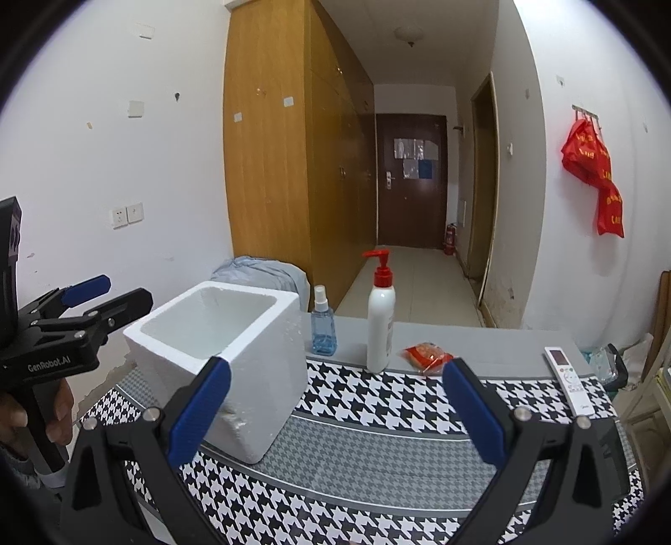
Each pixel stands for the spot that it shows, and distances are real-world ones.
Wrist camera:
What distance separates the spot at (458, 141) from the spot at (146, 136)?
11.8 ft
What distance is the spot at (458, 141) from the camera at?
9.5 ft
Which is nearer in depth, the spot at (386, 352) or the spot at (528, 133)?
the spot at (386, 352)
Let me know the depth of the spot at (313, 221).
4.9 ft
